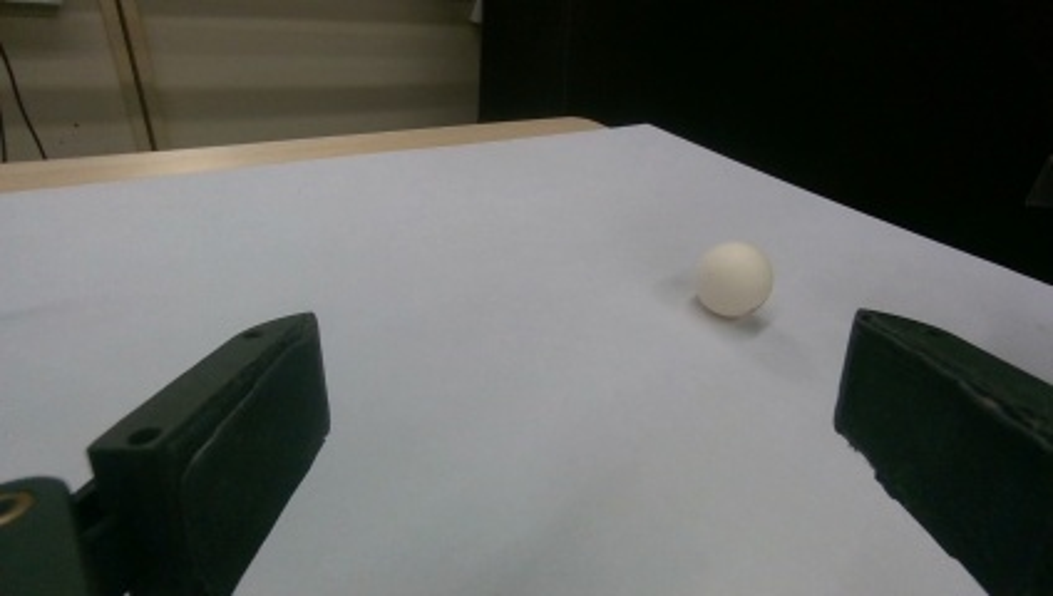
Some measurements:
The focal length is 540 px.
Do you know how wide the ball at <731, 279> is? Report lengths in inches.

1.5 inches

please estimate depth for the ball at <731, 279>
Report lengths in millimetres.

271 millimetres

